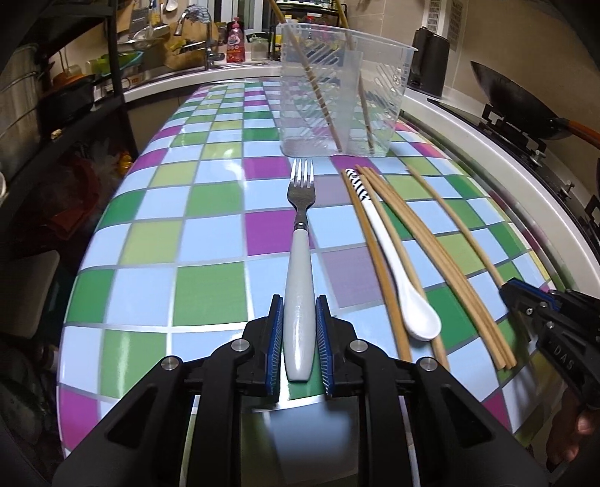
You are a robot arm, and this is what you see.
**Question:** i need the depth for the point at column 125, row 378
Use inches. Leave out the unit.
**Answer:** 3.3

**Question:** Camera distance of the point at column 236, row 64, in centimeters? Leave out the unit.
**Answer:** 90.2

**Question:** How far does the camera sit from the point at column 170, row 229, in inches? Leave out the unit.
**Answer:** 6.4

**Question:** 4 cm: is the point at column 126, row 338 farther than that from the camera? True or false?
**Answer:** true

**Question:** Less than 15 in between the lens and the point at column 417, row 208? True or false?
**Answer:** true

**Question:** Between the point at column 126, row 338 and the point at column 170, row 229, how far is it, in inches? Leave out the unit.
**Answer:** 3.7

